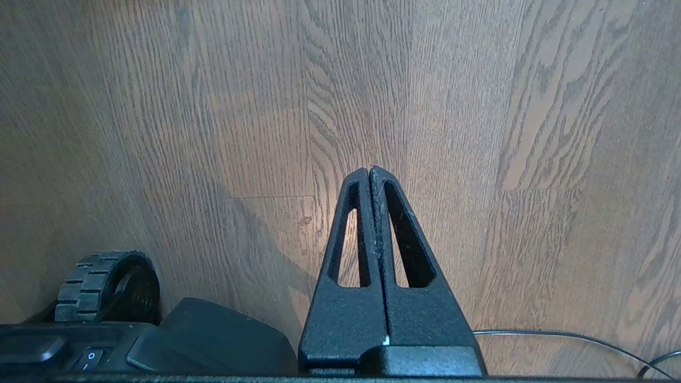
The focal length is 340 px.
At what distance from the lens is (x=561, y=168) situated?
44.8cm

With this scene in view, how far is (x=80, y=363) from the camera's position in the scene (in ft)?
1.081

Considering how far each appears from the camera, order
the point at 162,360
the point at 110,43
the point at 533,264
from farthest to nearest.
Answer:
the point at 533,264 > the point at 110,43 > the point at 162,360

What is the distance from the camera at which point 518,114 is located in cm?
42.1

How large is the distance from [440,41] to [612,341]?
1.913ft

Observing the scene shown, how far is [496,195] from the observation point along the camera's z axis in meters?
0.464

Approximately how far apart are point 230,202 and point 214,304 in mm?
165

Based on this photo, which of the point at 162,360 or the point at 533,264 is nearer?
the point at 162,360

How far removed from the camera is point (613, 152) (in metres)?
0.442

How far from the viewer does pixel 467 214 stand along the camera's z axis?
1.560 feet

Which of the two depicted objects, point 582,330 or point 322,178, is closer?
point 322,178

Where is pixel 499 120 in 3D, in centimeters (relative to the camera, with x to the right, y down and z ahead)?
(19.8, -9.3, 42.3)

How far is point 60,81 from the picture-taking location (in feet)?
1.364

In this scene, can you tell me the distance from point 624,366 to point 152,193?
833 mm

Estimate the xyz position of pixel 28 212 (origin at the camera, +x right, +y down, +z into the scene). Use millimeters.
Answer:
(-452, 25, 492)

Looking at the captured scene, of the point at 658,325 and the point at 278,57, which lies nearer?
the point at 278,57

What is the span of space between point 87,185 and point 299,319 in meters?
0.374

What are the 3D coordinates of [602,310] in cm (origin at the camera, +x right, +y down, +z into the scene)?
(42.5, 18.7, 55.0)

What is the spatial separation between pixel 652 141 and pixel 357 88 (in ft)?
1.274

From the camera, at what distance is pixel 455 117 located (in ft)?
1.388

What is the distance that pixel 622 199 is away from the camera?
0.471 metres

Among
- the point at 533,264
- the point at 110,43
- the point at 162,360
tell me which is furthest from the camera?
the point at 533,264
